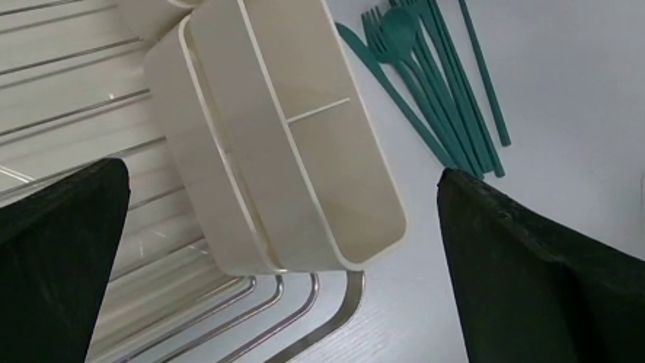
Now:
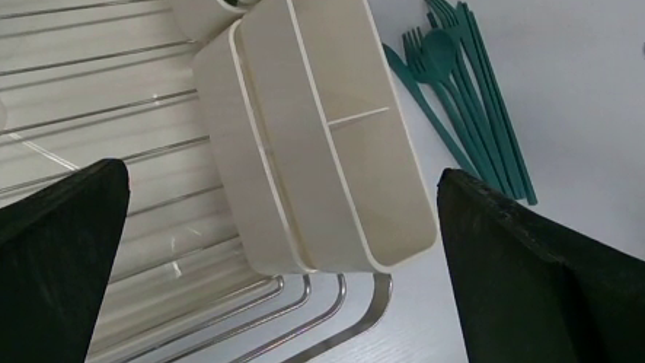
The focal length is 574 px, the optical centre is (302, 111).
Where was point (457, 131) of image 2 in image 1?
[422, 110]
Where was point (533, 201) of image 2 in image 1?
[501, 174]
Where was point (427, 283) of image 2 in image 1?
[401, 264]
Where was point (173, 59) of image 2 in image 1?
[123, 58]
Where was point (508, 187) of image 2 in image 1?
[476, 161]
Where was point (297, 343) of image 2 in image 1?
[274, 336]
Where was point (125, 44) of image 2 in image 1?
[72, 45]
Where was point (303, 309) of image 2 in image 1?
[279, 306]
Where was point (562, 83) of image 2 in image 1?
[522, 54]
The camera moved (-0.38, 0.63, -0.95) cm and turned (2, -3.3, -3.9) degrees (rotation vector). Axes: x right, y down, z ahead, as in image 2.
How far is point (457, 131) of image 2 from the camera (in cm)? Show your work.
Same point in image 1: (422, 110)
Lens distortion: small
Without the rotation = (422, 110) rotated by (-2, 3.3, 3.9) degrees = (456, 140)
Parallax in y = 140 - 131 = 9 px, too small to triangulate
Depth ~ 50.0 cm
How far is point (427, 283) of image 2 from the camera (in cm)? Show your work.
Same point in image 1: (401, 264)
Lens distortion: small
Without the rotation = (401, 264) rotated by (-2, 3.3, 3.9) degrees = (425, 295)
Parallax in y = 295 - 283 = 12 px
Pixels from centre = 295 - 111 = 184 px
Depth = (focal length * move down - pixels from centre * move ahead) / parallax = (574 * 0.63 - 184 * (-0.95)) / 12 = (361.62 - (-174.8)) / 12 = 536.42 / 12 = 44.7 cm
